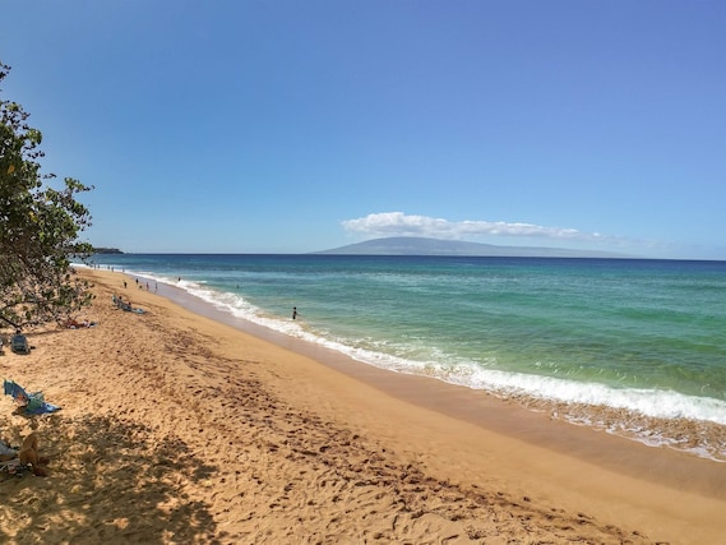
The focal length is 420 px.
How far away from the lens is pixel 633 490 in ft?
28.4

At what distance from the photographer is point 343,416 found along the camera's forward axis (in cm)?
1191

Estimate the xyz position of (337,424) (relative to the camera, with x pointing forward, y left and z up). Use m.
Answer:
(11.26, 0.69, -4.07)

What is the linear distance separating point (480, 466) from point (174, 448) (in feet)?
21.9

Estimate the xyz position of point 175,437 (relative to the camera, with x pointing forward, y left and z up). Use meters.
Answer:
(9.49, 4.26, -3.74)

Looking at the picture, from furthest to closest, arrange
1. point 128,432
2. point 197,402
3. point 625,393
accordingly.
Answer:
point 625,393 > point 197,402 > point 128,432

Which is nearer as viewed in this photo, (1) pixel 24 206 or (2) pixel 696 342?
(1) pixel 24 206

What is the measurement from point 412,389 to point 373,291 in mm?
35383

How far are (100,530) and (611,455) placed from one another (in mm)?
10762

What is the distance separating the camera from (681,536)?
7.20 m

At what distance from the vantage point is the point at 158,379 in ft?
43.4

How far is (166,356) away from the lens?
16.0 meters

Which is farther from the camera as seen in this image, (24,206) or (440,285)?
(440,285)

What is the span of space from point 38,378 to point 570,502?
14296 millimetres

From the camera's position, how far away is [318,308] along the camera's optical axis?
35481 millimetres

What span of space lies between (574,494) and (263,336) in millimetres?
18251

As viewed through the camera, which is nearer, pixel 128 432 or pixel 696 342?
pixel 128 432

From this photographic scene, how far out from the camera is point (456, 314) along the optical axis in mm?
31051

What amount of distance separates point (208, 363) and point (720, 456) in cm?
1564

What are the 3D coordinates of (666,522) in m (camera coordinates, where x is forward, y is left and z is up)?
(7.59, -5.42, -4.47)

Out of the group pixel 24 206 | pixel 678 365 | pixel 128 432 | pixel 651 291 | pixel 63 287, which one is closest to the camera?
pixel 24 206

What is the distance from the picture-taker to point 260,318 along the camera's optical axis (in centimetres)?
3024

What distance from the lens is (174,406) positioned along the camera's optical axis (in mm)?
11218
